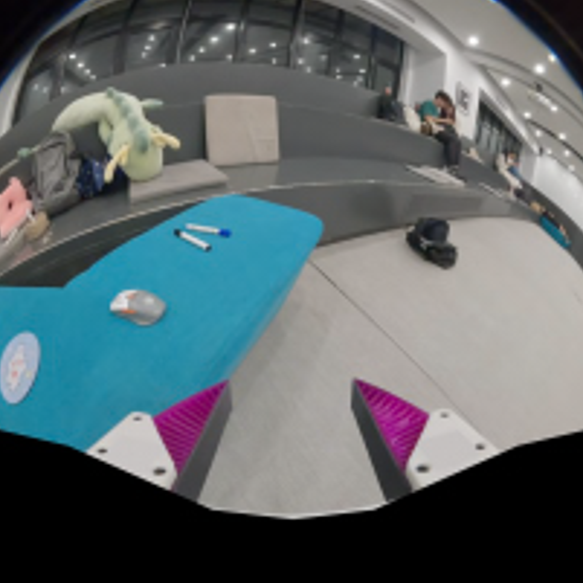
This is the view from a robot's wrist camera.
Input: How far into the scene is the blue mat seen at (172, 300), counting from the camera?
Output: 18.7 in
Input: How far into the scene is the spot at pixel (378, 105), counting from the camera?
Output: 93.6 in
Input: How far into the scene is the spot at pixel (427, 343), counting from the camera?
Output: 41.6 in
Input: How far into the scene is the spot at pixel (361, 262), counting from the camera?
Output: 59.1 in
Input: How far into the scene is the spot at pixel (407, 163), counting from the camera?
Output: 92.9 in
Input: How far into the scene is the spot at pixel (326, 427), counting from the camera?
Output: 29.2 in
